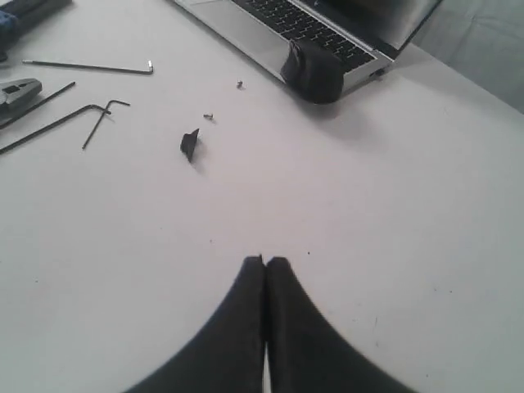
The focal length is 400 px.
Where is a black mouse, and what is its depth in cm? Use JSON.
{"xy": [312, 71], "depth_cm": 42.4}
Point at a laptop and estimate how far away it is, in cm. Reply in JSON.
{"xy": [366, 33], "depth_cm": 60.1}
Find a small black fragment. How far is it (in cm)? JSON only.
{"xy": [190, 139], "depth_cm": 34.1}
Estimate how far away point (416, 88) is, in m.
0.58
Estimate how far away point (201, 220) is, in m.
0.30
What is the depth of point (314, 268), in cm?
30.1
